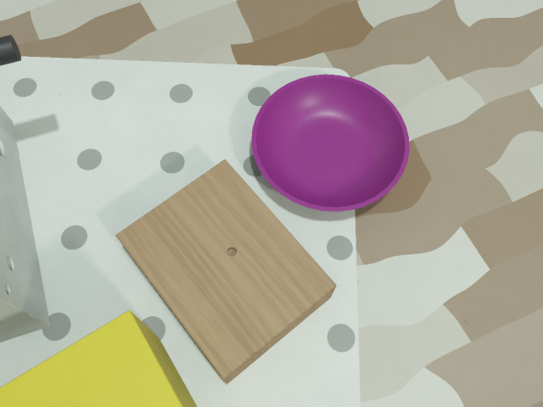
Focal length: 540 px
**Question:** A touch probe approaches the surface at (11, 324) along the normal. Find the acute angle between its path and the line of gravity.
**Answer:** 90 deg

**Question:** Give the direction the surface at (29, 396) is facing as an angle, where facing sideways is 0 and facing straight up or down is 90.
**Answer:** 90 deg

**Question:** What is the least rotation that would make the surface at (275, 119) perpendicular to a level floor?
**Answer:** 44 deg

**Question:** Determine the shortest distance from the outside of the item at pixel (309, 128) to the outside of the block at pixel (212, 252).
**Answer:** 1.3 cm

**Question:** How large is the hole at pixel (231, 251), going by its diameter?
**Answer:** 0.6 cm

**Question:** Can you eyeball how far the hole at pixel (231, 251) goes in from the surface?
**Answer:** 0.4 cm

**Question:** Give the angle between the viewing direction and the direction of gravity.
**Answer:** 24 deg

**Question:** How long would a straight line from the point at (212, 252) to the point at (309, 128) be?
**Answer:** 12.1 cm

